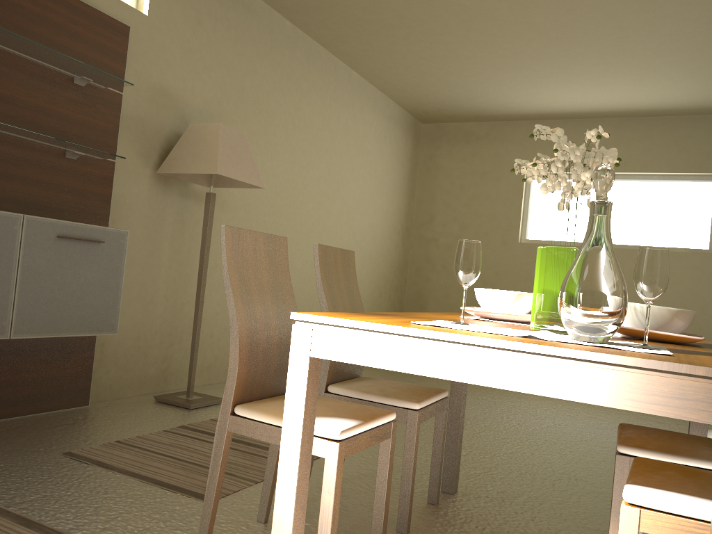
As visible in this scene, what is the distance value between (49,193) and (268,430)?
7.20 feet

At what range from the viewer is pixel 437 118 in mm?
7650

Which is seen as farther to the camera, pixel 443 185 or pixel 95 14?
pixel 443 185

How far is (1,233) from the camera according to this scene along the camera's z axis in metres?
2.71

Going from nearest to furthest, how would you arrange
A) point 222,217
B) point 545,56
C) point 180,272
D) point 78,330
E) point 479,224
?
point 78,330
point 180,272
point 222,217
point 545,56
point 479,224

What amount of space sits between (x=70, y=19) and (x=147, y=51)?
59 cm

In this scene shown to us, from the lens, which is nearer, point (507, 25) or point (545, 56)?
point (507, 25)

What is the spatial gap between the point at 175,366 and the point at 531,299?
2.89m

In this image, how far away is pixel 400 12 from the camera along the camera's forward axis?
188 inches

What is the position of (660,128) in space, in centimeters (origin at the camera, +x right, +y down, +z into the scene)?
(330, -150, 669)

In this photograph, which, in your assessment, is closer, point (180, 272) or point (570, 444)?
point (570, 444)

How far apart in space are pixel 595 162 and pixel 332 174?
4.35 metres

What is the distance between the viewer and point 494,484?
9.49ft

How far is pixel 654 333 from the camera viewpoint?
182 centimetres

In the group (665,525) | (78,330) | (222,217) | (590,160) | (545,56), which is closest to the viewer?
(665,525)

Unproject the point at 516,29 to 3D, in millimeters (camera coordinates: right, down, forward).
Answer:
(1270, -1881, 4885)

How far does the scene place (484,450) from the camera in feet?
11.5

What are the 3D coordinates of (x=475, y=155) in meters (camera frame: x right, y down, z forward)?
(1.47, -1.38, 7.61)

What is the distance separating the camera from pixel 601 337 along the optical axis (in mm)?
1423

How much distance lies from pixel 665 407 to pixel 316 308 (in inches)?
192

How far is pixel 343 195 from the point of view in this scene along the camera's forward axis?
20.4 feet

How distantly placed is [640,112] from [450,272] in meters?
2.76

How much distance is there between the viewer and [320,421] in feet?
5.76
